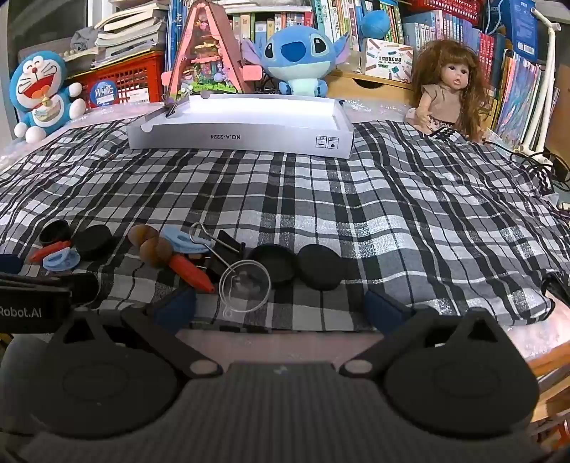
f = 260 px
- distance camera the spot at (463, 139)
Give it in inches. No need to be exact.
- 17 inches
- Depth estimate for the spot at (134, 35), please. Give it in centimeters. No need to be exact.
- 44 centimeters
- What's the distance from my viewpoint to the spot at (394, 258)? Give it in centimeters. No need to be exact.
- 18 centimeters
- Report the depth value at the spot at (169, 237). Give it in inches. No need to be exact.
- 7 inches
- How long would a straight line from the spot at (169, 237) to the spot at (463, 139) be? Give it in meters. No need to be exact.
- 0.55 meters
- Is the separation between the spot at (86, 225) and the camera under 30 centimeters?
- yep
